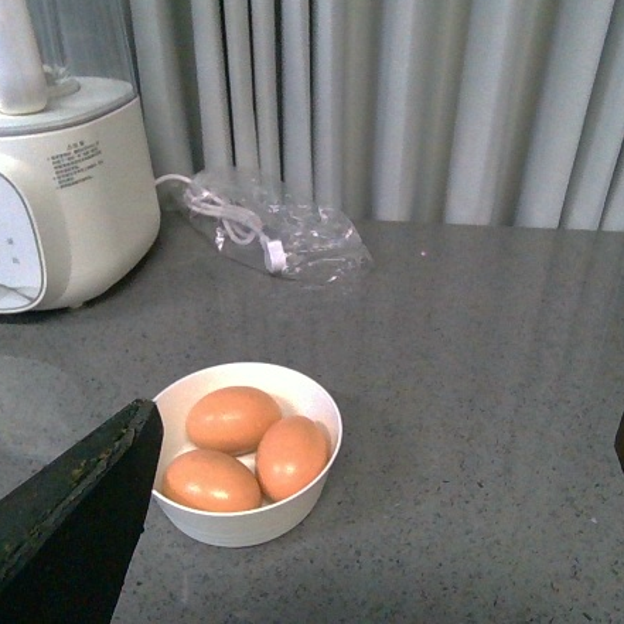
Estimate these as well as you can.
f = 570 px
For the fingers to line up with the orange-brown egg located at column 205, row 478, the hand should shift 7.6 cm to the left.
The gripper's remaining advance to be level with the orange-brown egg located at column 205, row 478 is 13.2 cm.
